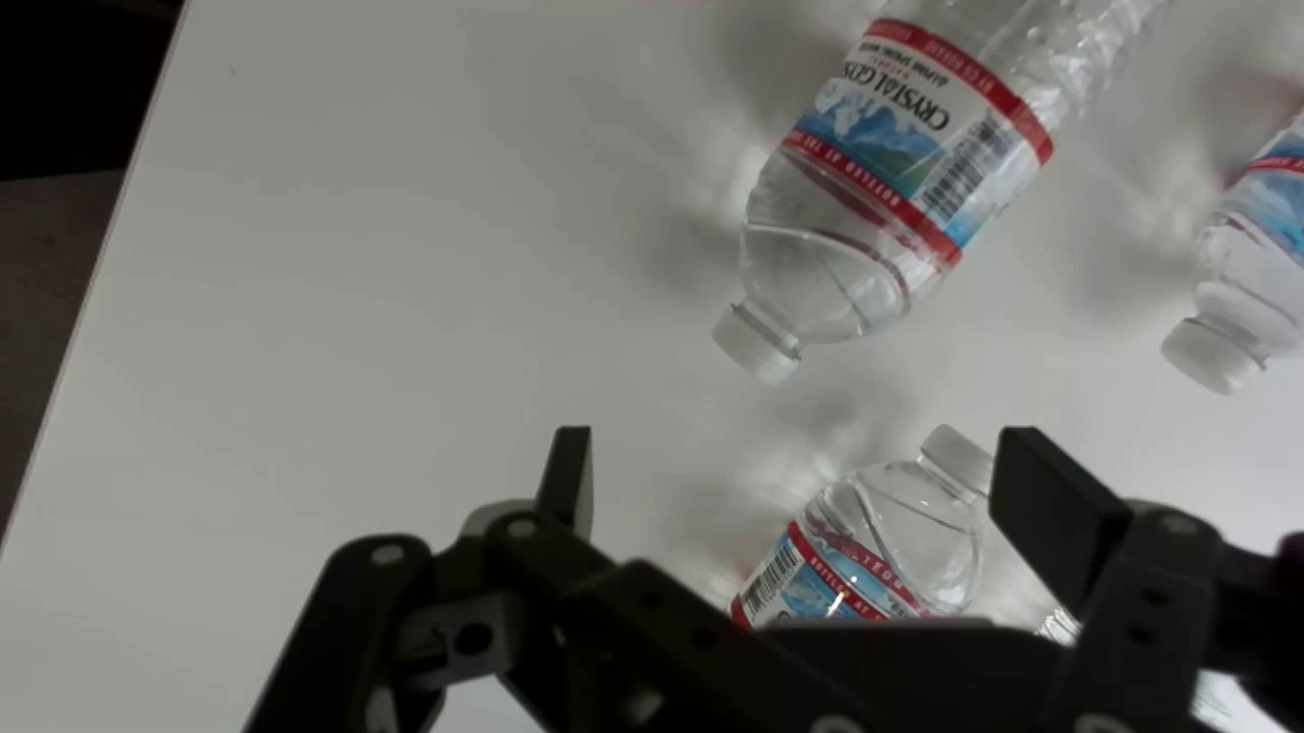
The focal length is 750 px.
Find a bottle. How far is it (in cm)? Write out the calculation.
Location: (917, 149)
Edges: (829, 80), (994, 214)
Span in the image = √((994 - 829)² + (214 - 80)²) = 213 px
Actual span ≈ 5.7 cm
Distance from the camera = focal length × actual span / span in the image = 750 × 5.7 / 213 = 20.1 cm
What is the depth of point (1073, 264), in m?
0.27
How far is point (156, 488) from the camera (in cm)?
26.5
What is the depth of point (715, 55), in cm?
23.5
